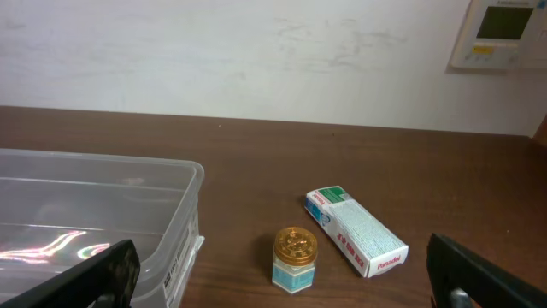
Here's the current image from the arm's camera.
**What's the forward offset of the small gold-lidded jar near [295, 246] from the fingertips along the tool axis, in cm?**
about 12.0 centimeters

**I need to line up with the small gold-lidded jar near [295, 246]. How far sideways, in cm?**
2.1 centimeters to the right

